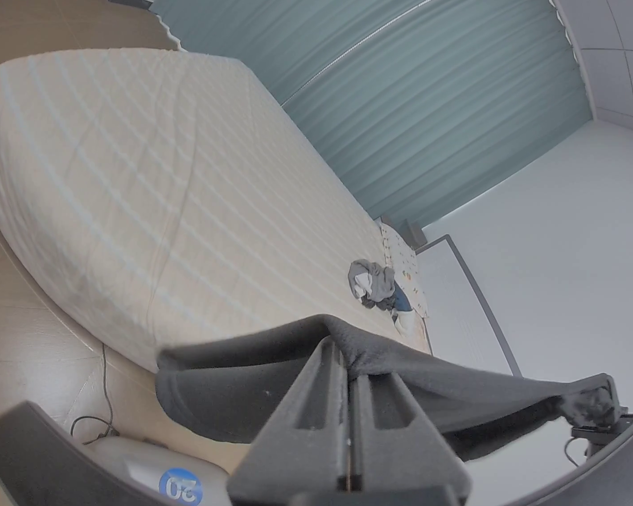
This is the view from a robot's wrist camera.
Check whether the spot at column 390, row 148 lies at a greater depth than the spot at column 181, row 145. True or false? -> true
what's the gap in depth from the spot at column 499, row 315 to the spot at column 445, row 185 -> about 0.74 m
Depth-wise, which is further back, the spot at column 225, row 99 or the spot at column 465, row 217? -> the spot at column 465, row 217
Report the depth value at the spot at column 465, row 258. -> about 1.53 m
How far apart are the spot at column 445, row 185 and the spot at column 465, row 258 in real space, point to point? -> about 0.73 m
